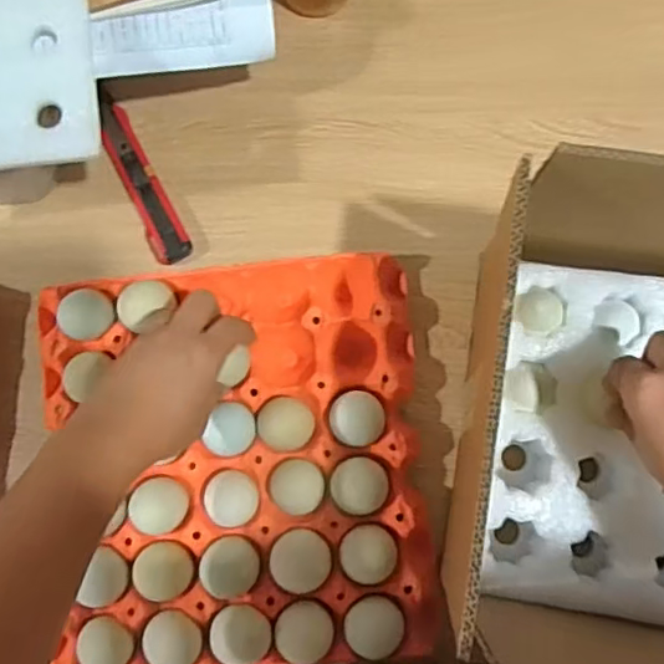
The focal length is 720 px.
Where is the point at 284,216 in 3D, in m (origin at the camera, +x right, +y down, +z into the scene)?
(-0.039, -0.094, 0.584)

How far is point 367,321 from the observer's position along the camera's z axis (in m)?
0.53

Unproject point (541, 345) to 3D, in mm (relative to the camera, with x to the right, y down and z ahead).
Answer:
(140, 9, 490)

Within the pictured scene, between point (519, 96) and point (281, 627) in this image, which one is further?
point (519, 96)

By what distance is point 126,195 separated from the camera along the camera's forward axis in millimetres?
596

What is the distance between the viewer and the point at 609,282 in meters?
0.50

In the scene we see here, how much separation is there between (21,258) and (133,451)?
27.3 centimetres

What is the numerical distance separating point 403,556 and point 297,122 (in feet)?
1.14

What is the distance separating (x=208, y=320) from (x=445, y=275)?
20.5 centimetres

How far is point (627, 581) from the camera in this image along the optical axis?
466mm

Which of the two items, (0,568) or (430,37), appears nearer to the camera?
(0,568)

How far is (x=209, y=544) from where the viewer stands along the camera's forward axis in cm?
51.1

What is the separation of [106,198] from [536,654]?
466mm

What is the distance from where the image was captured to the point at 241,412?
514mm

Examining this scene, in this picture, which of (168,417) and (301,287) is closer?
(168,417)

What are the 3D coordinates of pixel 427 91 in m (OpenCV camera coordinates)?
(0.077, -0.197, 0.590)

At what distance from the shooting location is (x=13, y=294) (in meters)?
0.58

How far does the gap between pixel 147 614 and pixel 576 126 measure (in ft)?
1.60

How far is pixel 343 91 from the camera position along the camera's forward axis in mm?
591

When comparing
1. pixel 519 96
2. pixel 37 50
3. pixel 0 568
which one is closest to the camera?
pixel 0 568

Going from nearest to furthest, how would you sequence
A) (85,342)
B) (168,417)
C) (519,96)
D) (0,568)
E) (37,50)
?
1. (0,568)
2. (168,417)
3. (37,50)
4. (85,342)
5. (519,96)

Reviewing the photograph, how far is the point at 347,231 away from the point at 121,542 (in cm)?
29.0

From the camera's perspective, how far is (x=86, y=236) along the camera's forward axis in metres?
0.60
